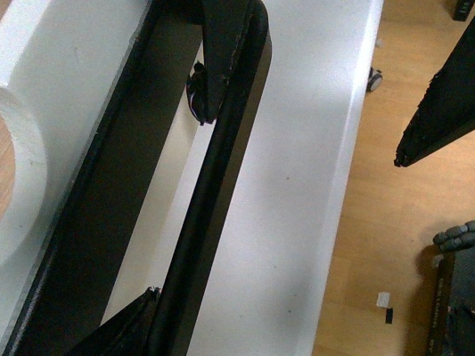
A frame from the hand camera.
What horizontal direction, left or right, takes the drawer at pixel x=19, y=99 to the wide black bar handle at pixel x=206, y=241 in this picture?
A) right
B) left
A
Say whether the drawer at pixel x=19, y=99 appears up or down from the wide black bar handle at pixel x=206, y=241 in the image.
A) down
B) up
B
